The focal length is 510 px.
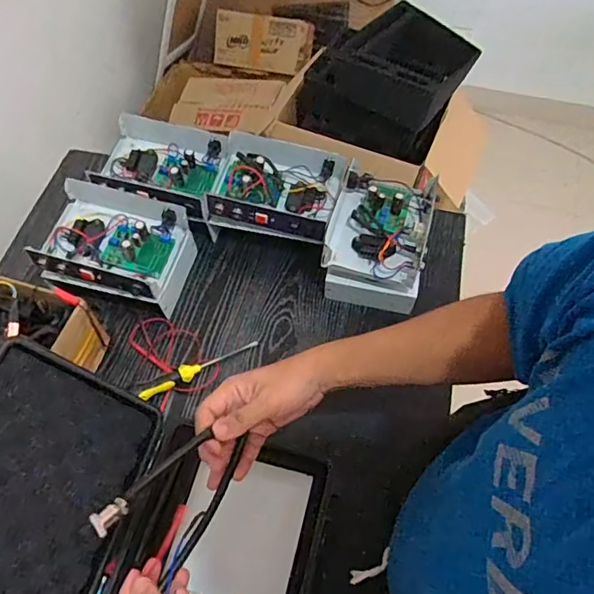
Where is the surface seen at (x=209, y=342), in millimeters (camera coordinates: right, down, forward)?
(-139, 72, 812)

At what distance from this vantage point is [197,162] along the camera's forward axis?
35.43 inches

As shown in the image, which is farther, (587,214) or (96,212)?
(587,214)

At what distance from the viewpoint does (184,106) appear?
170.9 centimetres

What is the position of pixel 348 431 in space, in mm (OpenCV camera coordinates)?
(73, 189, 723)

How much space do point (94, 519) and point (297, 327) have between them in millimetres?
493

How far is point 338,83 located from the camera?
1032 mm

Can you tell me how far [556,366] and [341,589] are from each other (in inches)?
15.66

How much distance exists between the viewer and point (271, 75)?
191.0 centimetres

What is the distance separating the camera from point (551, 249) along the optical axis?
1.559 feet

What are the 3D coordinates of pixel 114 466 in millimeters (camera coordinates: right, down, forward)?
(-211, 196, 591)

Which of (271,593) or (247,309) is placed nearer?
(271,593)

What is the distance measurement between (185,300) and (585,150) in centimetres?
194.1

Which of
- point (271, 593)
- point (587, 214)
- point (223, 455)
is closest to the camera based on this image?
point (223, 455)

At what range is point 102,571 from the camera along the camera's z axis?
0.568 m

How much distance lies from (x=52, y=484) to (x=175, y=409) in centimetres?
23.1

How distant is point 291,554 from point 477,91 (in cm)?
197.7

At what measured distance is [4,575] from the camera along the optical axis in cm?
50.5

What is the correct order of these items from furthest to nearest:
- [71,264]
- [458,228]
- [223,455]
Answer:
[458,228] > [71,264] > [223,455]

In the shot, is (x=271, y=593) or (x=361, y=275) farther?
(x=361, y=275)

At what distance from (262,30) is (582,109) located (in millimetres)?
1385

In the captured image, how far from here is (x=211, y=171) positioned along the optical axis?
35.66 inches

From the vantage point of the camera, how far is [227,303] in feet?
2.779
